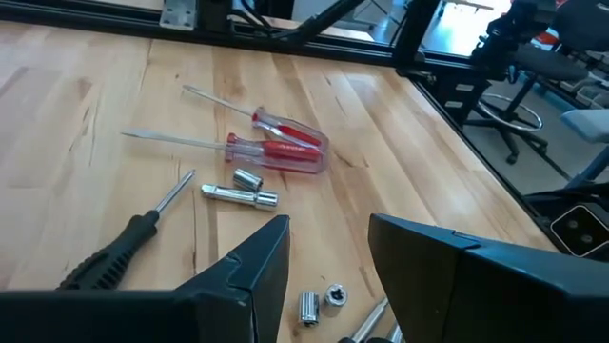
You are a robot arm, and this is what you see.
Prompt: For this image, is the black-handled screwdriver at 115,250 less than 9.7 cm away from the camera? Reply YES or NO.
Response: NO

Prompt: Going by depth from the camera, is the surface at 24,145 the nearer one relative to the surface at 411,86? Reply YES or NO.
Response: YES

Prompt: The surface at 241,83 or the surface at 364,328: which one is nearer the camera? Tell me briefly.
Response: the surface at 364,328

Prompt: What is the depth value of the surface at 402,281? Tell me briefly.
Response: Roughly 8.0 cm from the viewpoint.

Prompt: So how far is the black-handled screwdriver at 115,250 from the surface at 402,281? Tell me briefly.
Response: That's roughly 20.6 cm.

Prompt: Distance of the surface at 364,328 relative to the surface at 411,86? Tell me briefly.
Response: Around 47.2 cm.

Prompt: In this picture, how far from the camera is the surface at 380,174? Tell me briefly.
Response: It's about 36.5 cm away.

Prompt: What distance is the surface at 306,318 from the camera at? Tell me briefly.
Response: Approximately 21.5 cm.

